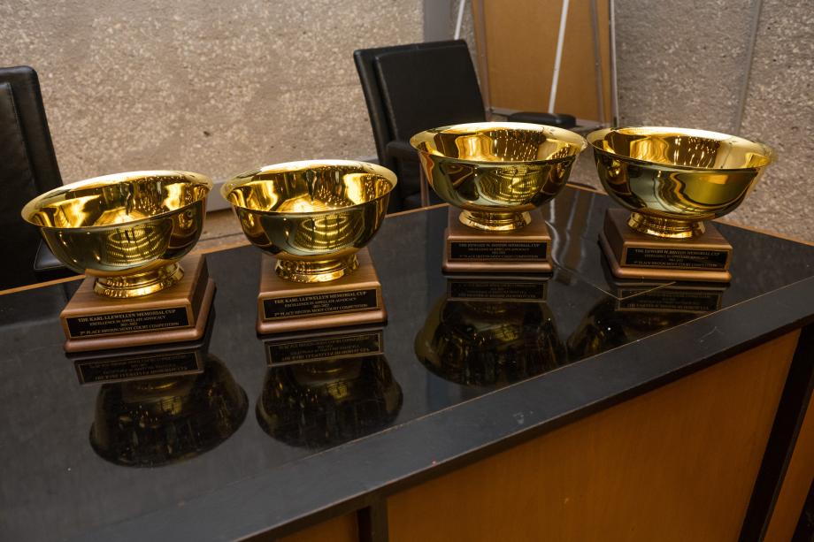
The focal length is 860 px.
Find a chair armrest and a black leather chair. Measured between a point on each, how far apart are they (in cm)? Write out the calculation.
Chair armrest: at (545, 118), depth: about 218.4 cm
Black leather chair: at (422, 103), depth: about 222.7 cm
Difference in the image plane: about 31.5 cm
Depth difference = 222.7 - 218.4 = 4.3 cm
Distance = sqrt(difference in the image plane^2 + depth difference^2) = sqrt(31.5^2 + 4.3^2) = 31.8 cm
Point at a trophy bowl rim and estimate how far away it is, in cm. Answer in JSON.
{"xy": [114, 180], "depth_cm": 119.3}
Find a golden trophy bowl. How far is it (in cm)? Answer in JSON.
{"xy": [130, 257], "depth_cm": 102.1}
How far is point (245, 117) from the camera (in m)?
2.951
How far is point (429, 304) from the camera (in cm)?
117.7
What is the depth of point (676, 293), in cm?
119.9
